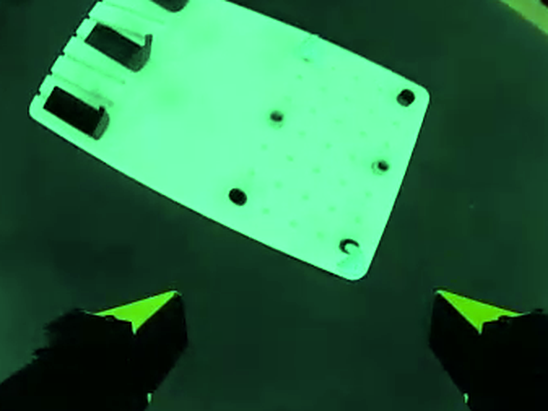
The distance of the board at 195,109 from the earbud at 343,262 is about 14.8 cm.
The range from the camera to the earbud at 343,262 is 22.8 cm.
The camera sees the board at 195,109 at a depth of 23.5 cm.
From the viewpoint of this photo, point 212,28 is 24.2 cm away.
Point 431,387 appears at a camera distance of 22.7 cm.
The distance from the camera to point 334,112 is 23.9 cm.
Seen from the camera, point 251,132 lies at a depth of 23.5 cm.
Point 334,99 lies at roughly 24.0 cm from the camera.
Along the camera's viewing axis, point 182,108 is 23.5 cm out.
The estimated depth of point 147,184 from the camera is 23.0 cm.
